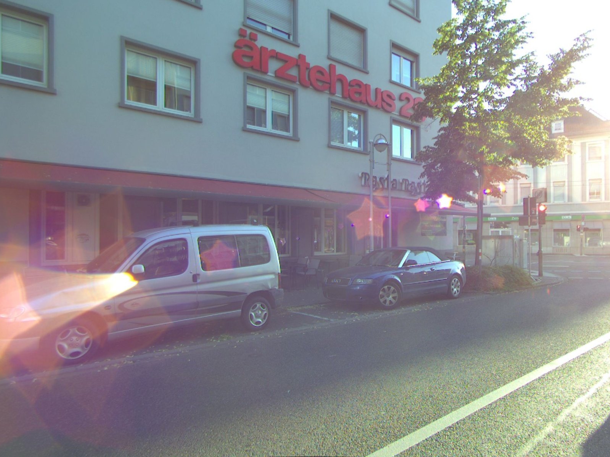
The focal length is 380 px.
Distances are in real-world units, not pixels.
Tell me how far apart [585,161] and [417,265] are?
37.2 metres

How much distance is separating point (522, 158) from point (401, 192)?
496 cm

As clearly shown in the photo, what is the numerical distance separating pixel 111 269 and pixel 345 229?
32.8 feet

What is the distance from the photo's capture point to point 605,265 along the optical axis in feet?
62.7

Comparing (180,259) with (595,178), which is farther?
(595,178)

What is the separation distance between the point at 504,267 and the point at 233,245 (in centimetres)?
960

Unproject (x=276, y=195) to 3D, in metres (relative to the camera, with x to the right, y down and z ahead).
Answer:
(-0.75, -0.84, 9.89)

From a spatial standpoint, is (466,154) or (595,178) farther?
(595,178)

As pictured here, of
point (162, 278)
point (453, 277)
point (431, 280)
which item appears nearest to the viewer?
point (162, 278)

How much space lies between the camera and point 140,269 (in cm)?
523

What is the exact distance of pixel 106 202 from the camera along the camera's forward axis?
1370 centimetres

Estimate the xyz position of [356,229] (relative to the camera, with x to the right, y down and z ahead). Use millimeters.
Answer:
(1957, 45, 14206)

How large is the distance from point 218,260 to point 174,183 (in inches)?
121

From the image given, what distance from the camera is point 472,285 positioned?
11.2m

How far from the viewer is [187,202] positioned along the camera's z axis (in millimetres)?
15431

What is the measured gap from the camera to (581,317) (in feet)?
23.1

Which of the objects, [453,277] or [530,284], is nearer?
[453,277]

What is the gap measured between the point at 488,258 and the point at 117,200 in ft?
41.8

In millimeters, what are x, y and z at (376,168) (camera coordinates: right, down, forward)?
(2860, -2302, 14928)

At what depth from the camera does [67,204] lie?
8.84m

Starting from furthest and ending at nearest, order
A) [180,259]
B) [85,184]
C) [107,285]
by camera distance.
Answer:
[85,184] > [180,259] > [107,285]

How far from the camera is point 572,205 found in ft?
119

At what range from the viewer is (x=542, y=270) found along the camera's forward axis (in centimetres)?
1724
